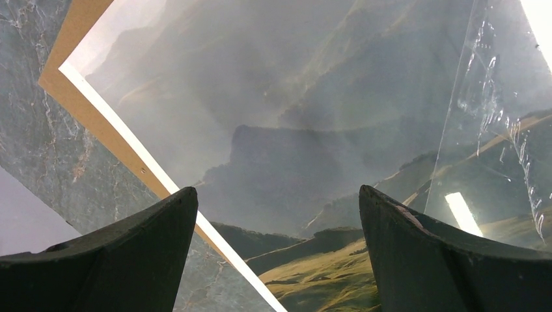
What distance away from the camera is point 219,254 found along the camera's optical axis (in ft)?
0.868

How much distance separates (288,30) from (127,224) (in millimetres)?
111

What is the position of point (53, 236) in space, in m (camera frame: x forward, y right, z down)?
(0.367, -0.299, 0.105)

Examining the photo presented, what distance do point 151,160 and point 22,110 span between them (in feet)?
0.427

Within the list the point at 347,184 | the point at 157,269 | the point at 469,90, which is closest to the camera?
the point at 157,269

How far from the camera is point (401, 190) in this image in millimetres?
168

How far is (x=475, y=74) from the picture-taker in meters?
0.125

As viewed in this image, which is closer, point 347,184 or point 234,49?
point 234,49

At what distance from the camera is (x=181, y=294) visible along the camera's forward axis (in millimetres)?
346

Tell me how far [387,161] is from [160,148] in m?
0.160

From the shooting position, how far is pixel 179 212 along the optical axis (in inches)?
4.75

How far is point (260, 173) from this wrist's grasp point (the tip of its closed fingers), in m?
0.048

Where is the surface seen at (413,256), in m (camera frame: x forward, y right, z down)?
(0.088, 0.042, 0.031)

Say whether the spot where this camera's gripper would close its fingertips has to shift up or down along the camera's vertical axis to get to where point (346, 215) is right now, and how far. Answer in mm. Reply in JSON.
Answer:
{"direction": "down", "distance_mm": 21}

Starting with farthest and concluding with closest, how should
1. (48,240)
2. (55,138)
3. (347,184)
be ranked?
(48,240) > (55,138) > (347,184)

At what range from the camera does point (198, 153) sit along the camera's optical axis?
202 millimetres

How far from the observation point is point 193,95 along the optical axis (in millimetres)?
177

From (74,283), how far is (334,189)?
0.480ft

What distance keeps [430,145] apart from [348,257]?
0.108 metres

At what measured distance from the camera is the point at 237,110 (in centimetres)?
17.2

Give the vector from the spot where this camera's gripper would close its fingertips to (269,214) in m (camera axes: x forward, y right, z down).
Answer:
(0.065, -0.006, 0.025)

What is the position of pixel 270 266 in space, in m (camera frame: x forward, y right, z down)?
(0.249, -0.009, 0.097)

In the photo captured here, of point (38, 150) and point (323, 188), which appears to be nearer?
point (323, 188)

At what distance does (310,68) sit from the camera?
14.6 cm

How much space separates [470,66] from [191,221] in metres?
0.148

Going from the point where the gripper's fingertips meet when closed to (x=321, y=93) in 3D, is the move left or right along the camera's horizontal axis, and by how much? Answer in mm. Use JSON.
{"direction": "right", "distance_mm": 24}

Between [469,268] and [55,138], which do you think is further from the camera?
[55,138]
